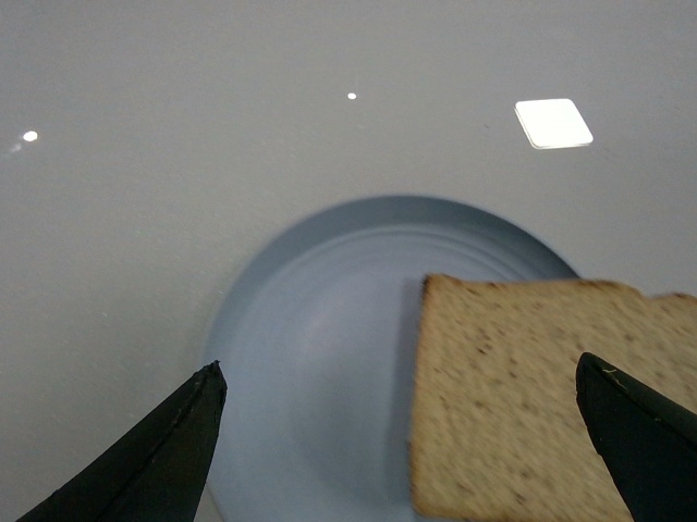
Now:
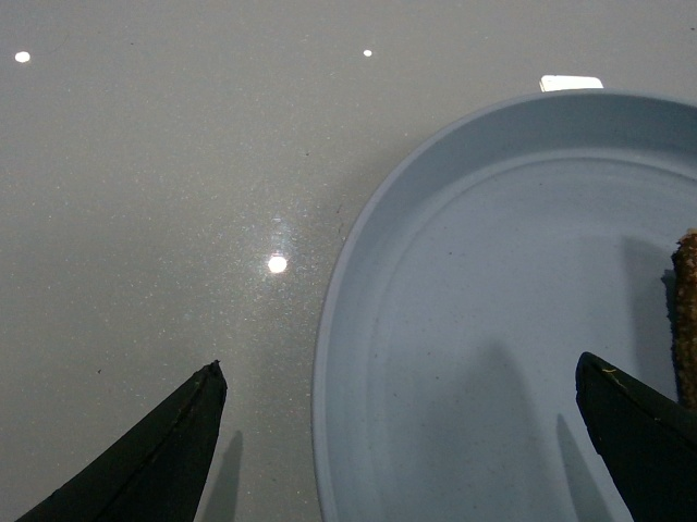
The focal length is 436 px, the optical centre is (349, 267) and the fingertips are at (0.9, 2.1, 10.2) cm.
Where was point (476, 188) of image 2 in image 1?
[314, 257]
